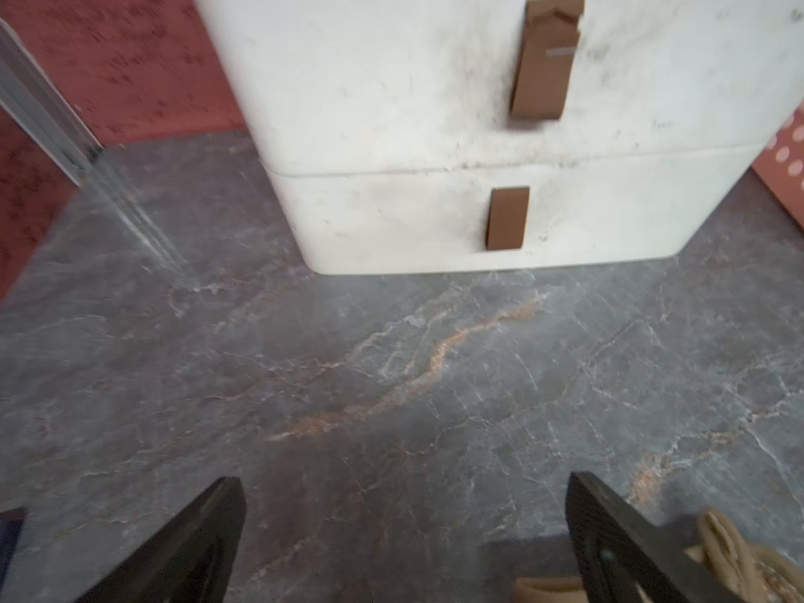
Query: In the direction the fingers point, how far is the cloth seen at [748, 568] ahead of the jaws in inches?
Result: 0.3in
Query: Does the cloth lie left or right of the jaws?
Options: left | right
Result: right
